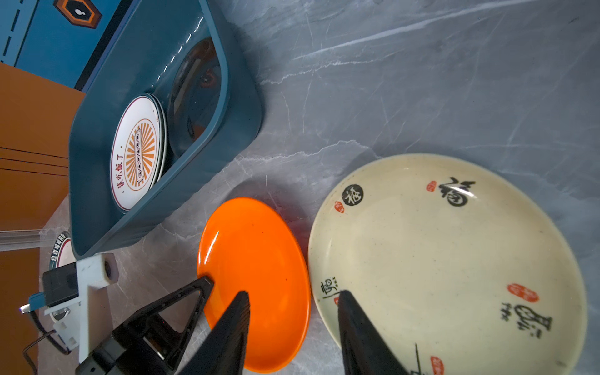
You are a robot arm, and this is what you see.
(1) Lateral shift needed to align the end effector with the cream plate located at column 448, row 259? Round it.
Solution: 11 centimetres right
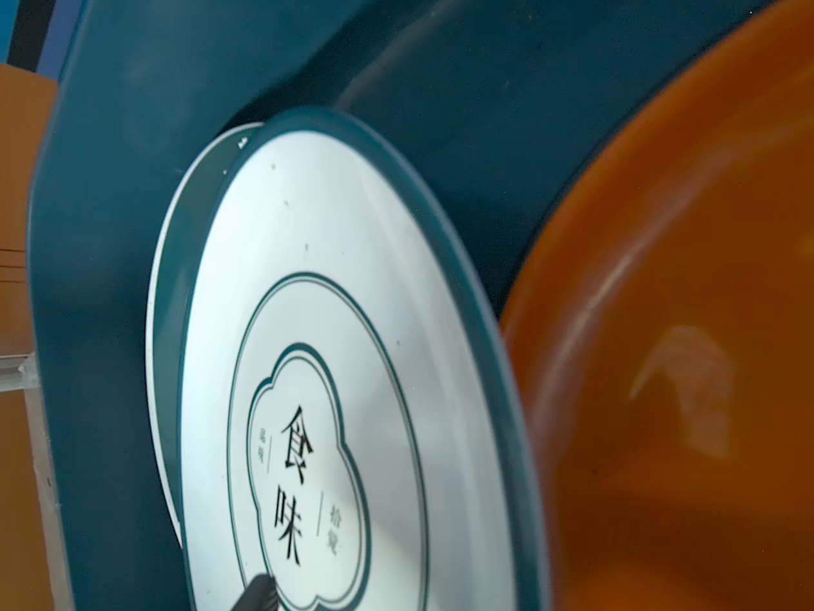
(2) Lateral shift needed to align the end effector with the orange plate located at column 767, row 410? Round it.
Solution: 7 centimetres right
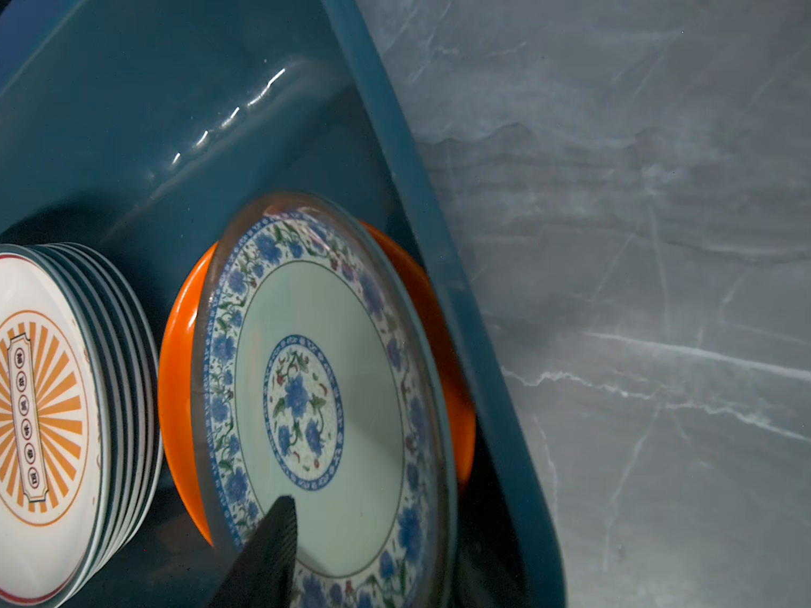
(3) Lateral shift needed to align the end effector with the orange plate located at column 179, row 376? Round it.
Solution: 9 centimetres left
